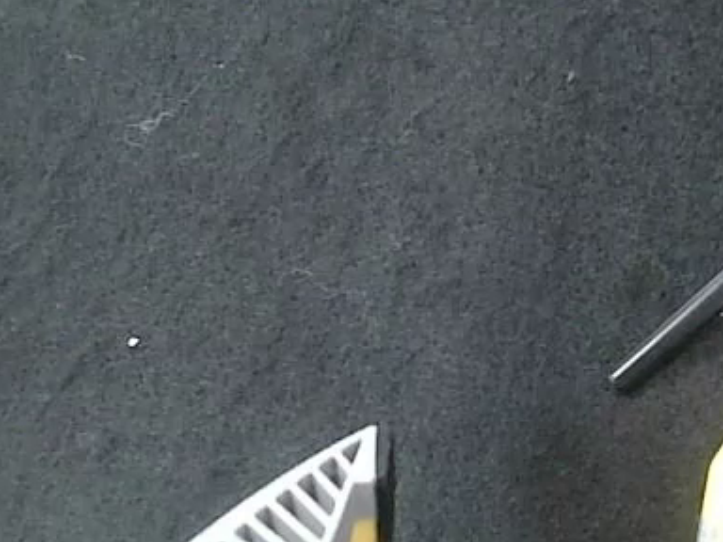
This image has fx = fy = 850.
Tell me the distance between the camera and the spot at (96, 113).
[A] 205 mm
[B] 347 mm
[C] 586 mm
A
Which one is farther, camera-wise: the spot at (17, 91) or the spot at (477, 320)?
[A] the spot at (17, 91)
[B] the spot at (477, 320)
A
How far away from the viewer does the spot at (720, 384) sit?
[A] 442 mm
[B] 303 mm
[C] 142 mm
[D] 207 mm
C
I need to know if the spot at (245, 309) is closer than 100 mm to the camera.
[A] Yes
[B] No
B
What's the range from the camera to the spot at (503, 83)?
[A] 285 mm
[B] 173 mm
B
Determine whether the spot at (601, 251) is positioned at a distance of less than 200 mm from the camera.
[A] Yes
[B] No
A
